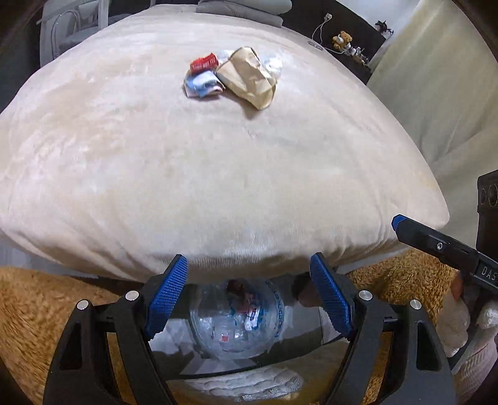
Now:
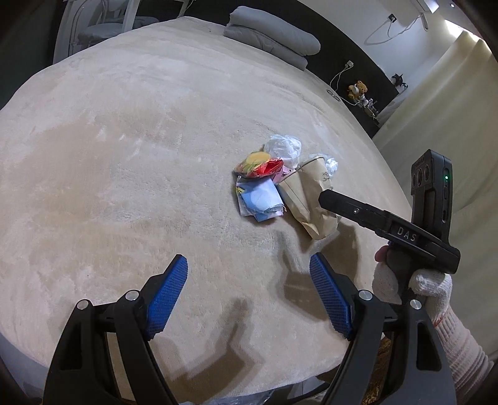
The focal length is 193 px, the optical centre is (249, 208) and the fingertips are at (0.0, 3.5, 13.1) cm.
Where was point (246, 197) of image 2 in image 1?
[190, 83]
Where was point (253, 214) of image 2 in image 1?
[197, 94]
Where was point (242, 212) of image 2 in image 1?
[189, 94]
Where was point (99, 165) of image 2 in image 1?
[88, 92]
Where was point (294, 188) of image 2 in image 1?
[229, 71]
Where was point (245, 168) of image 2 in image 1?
[189, 69]
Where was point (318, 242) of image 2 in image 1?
[265, 113]
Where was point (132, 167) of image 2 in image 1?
[111, 88]
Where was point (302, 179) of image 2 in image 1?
[233, 63]
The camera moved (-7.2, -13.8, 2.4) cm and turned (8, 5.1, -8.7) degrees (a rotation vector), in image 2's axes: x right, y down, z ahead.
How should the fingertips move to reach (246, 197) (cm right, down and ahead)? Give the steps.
Match in image 1: (190, 83)
Lens distortion: too large to triangulate
Depth by eye ≈ 20.4 cm
Right of the camera = (x - centre x) × depth / focal length = (246 - 249) × 20.4 / 193 = -0.3 cm
Down from the camera = (y - centre y) × depth / focal length = (197 - 208) × 20.4 / 193 = -1.2 cm
Offset = (right, down, depth) - fingertips = (-0.3, -1.2, 20.4) - (0.0, 3.5, 13.1) = (-0.3, -4.7, 7.3) cm
Between the fingers? no
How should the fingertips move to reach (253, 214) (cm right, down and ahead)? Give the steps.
Match in image 1: (197, 94)
Lens distortion: too large to triangulate
Depth by eye ≈ 20.9 cm
Right of the camera = (x - centre x) × depth / focal length = (253 - 249) × 20.9 / 193 = 0.4 cm
Down from the camera = (y - centre y) × depth / focal length = (214 - 208) × 20.9 / 193 = 0.6 cm
Offset = (right, down, depth) - fingertips = (0.4, 0.6, 20.9) - (0.0, 3.5, 13.1) = (0.4, -2.9, 7.8) cm
Between the fingers? no
